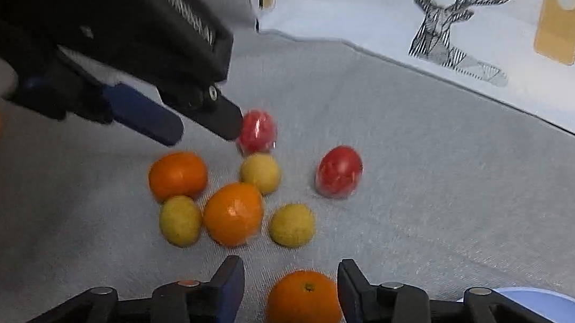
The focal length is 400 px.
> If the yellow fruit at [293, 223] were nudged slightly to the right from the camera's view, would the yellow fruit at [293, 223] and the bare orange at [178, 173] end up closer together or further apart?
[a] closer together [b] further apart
b
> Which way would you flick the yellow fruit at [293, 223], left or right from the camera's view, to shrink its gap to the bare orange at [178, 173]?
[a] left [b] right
a
